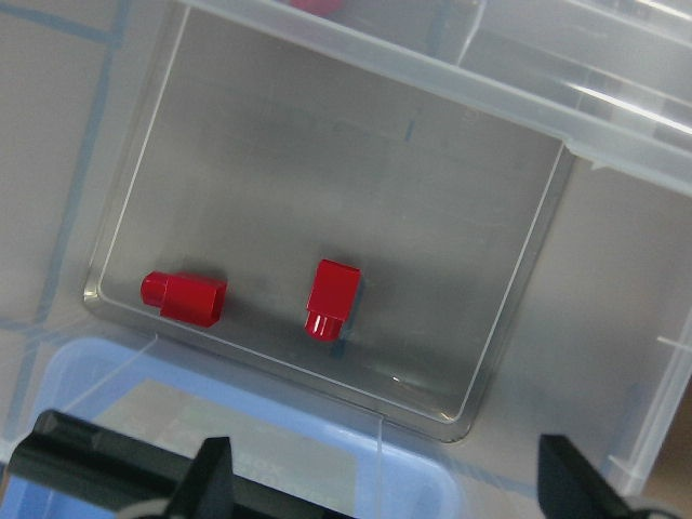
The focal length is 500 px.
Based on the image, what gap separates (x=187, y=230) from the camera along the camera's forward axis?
0.393 meters

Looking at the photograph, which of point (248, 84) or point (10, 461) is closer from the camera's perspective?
point (10, 461)

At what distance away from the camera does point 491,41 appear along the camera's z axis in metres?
0.379

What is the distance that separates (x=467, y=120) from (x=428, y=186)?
0.191 ft

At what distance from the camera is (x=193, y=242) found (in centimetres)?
39.3

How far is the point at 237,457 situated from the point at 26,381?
217mm

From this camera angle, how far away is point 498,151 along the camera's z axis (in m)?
0.388

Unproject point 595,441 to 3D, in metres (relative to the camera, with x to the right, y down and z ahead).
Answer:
(0.195, 0.145, 0.397)

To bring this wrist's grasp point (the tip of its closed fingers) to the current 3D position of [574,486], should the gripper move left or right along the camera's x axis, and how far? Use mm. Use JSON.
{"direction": "right", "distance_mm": 43}

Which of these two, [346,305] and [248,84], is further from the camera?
[248,84]

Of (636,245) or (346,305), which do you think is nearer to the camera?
(346,305)

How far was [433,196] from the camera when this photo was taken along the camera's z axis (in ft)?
1.286

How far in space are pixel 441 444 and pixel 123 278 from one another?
0.285m

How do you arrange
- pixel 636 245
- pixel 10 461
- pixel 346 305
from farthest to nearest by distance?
1. pixel 636 245
2. pixel 346 305
3. pixel 10 461

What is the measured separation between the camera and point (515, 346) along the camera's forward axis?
393 mm

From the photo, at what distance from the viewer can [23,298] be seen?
39.6cm

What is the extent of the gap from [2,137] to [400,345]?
0.353 m

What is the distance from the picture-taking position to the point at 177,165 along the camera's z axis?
390mm

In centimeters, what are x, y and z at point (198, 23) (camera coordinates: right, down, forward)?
(-11.7, -18.1, 38.4)

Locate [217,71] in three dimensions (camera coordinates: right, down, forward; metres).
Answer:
(-0.102, -0.145, 0.386)

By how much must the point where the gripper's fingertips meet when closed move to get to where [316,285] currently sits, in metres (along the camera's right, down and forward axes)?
(-0.036, -0.039, 0.196)

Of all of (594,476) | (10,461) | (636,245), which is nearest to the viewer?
(594,476)

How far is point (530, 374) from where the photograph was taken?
39.3cm

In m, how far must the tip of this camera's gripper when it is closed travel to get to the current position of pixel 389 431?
0.241

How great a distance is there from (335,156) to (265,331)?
0.488 feet

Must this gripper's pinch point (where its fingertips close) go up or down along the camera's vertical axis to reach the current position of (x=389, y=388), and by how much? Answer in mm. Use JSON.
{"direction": "down", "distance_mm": 45}

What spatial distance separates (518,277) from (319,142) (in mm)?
189
